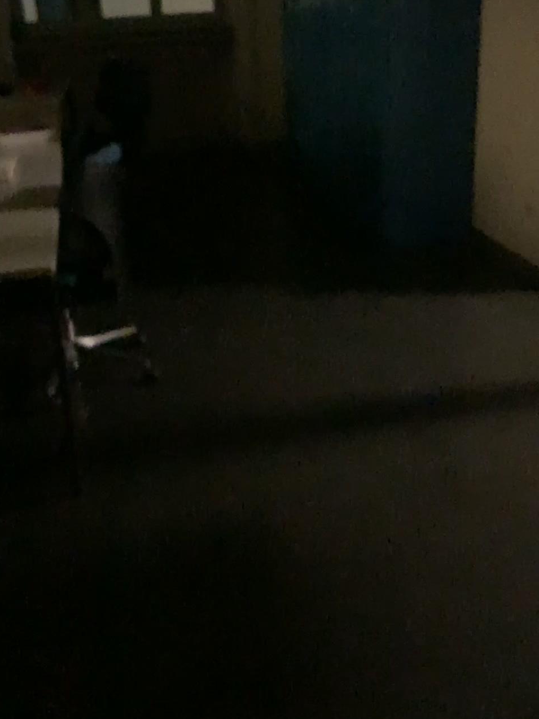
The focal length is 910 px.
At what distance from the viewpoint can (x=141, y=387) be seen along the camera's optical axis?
3.48m

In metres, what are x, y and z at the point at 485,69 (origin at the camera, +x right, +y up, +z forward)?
(1.09, 1.47, 4.54)

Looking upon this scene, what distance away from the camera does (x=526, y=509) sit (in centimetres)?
260

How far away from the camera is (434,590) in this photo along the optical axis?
2302 millimetres

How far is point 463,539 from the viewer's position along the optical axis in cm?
249

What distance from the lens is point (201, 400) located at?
3.35 m

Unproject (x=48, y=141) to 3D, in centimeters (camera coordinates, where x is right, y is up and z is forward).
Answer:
(-98, 97, 401)

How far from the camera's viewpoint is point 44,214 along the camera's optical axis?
3.01 meters

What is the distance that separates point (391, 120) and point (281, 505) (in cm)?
278

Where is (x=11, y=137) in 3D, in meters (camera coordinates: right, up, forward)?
(-1.19, 1.02, 4.14)

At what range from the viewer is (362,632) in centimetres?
217

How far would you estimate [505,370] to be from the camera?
135 inches

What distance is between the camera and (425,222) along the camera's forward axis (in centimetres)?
492

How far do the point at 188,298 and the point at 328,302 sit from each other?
0.67 metres
